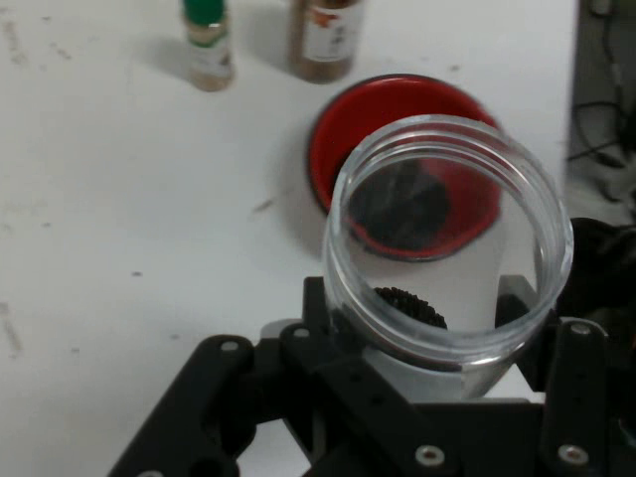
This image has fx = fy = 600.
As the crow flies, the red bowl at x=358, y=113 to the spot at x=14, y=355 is 12.0 inches.
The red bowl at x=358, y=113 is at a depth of 18.6 inches.
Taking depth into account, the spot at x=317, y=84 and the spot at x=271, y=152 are 3.1 inches apart.
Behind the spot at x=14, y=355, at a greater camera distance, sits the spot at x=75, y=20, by 4.6 inches.
